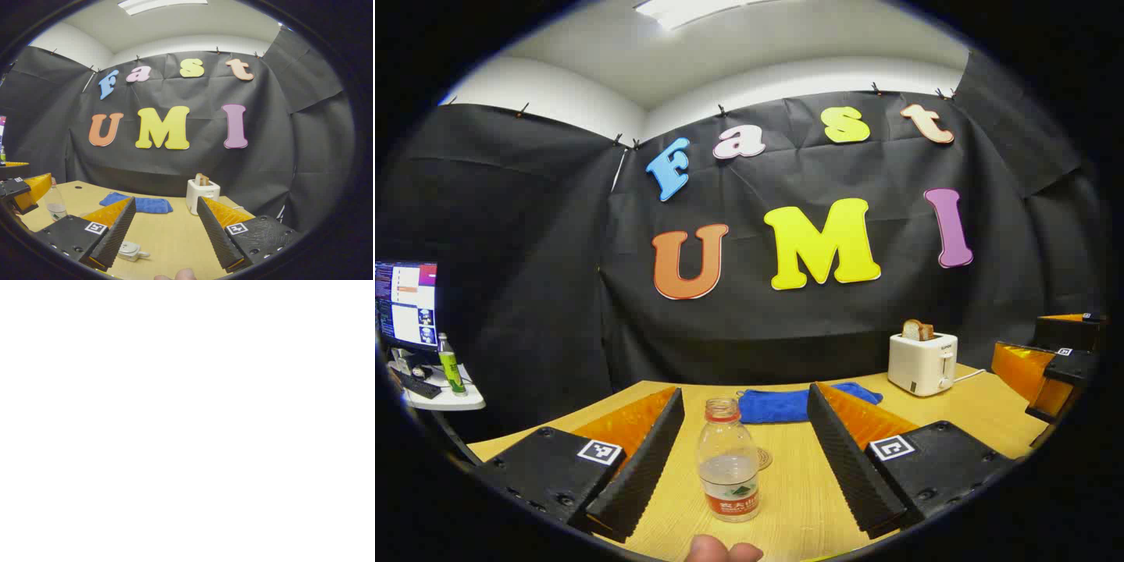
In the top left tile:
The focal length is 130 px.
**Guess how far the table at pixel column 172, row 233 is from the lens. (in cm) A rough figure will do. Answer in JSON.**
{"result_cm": 31}

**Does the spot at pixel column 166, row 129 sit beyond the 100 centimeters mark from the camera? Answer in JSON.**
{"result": false}

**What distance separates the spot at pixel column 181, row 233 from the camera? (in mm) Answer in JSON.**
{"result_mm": 312}

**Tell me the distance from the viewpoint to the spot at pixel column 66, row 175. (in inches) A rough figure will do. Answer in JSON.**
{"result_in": 26}

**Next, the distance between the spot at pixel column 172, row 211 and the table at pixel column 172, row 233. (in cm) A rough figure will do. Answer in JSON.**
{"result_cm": 19}

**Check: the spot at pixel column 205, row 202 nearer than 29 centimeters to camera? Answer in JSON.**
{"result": true}

